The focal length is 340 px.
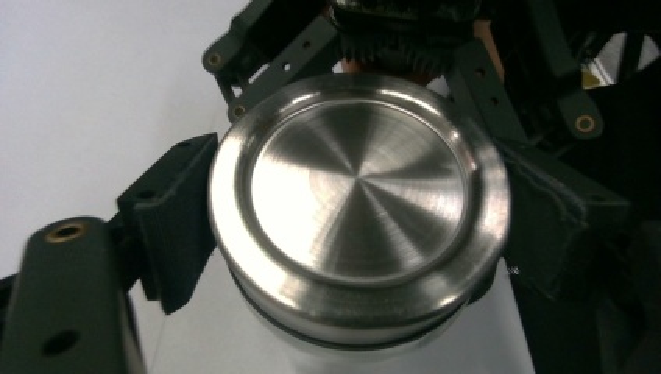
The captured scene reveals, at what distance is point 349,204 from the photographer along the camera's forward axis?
0.251 ft

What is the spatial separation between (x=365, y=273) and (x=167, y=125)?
0.248 m

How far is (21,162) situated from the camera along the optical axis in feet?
0.802

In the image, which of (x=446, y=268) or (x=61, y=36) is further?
(x=61, y=36)

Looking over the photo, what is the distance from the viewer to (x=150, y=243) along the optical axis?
7.1cm

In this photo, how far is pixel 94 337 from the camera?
0.150ft

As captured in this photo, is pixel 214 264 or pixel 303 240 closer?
pixel 303 240

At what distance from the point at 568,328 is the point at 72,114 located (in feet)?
1.233

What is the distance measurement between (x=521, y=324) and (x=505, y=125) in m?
0.133

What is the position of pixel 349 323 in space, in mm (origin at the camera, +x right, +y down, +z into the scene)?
(4, 25, 63)

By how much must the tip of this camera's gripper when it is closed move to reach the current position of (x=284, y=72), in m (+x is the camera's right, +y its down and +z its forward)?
(-0.022, -0.037, 0.016)

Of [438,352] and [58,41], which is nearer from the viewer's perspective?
[438,352]

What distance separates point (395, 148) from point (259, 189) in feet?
0.113

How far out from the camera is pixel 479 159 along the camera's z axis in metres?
0.082

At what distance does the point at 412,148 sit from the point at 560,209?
35 millimetres

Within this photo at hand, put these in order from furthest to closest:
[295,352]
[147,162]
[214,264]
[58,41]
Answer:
[58,41] > [147,162] > [214,264] > [295,352]

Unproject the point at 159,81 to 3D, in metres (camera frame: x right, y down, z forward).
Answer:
(-0.148, -0.091, 0.291)

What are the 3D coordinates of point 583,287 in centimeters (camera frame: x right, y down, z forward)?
(5.7, 2.3, 7.5)

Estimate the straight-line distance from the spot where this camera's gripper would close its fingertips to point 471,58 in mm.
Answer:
61

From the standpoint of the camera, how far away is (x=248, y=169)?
81 mm

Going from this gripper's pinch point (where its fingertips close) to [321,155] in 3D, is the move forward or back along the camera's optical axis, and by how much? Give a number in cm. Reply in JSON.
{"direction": "back", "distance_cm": 2.4}

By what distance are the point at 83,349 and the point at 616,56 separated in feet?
1.532

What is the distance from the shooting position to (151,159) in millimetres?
248

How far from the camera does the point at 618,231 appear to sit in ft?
0.232

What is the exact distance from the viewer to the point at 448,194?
0.257ft

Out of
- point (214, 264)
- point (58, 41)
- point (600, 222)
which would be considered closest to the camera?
point (600, 222)

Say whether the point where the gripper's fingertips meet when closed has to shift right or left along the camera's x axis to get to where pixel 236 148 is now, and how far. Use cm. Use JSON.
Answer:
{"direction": "left", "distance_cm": 2.8}
